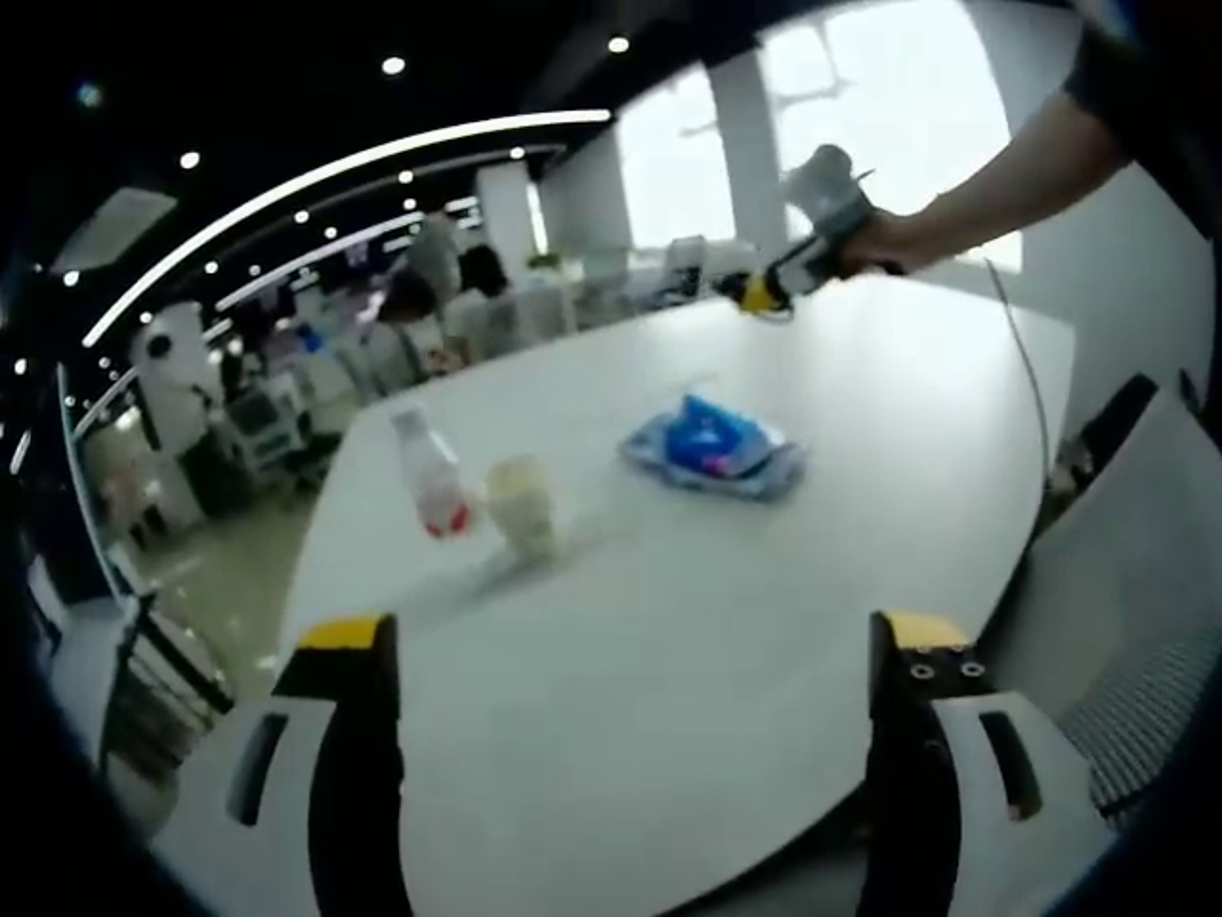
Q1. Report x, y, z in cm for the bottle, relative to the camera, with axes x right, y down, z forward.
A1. -15.6, 1.4, 29.4

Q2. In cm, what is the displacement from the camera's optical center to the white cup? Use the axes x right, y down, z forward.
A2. -8.9, 4.3, 32.5

